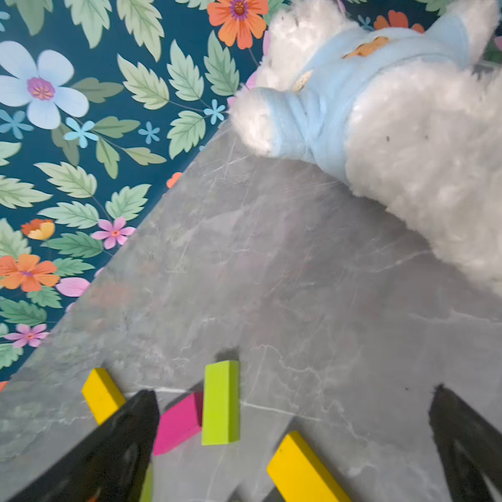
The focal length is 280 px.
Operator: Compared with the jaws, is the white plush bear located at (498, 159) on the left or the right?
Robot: For the white plush bear located at (498, 159), it's right.
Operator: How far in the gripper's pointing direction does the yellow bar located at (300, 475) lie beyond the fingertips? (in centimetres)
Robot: That'd be 5 cm.
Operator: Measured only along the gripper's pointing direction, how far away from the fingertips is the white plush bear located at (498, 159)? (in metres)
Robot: Looks like 0.05 m.
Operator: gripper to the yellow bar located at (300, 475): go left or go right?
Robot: It's right for the yellow bar located at (300, 475).
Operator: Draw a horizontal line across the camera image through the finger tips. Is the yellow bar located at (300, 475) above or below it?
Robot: The yellow bar located at (300, 475) appears below the finger tips in the camera image.
